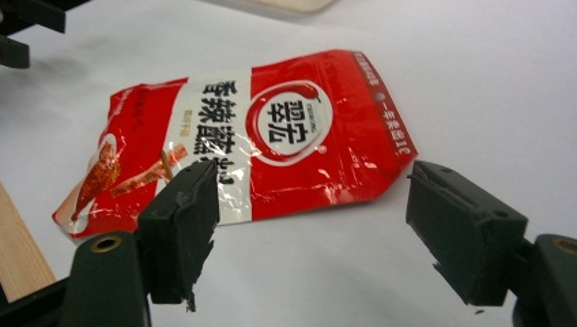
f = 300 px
Query: How far off is the packet at (252, 139) from whoever took this picture? Tell me briefly.
Result: From the lens, the packet at (252, 139) is about 20.7 centimeters away.
Query: How far off is the point at (142, 51) from whoever took this picture? Tell me briefly.
Result: From the lens, the point at (142, 51) is about 34.4 centimeters away.
Query: How far off is the point at (512, 245) from whoever took this picture? Tell me briefly.
Result: From the lens, the point at (512, 245) is about 6.5 centimeters away.
Query: How far off is the point at (63, 235) from whoever took this picture? Tell me briefly.
Result: From the lens, the point at (63, 235) is about 19.5 centimeters away.
Query: How far off is the point at (204, 97) from whoever took this picture? Tell me briefly.
Result: From the lens, the point at (204, 97) is about 23.4 centimeters away.
Query: How far off is the point at (527, 63) from whoever took this picture? Tell me briefly.
Result: From the lens, the point at (527, 63) is about 23.3 centimeters away.
Query: Camera distance of the point at (108, 145)? Tell me briefly.
Result: From the viewpoint of this photo, the point at (108, 145) is 21.2 centimeters away.
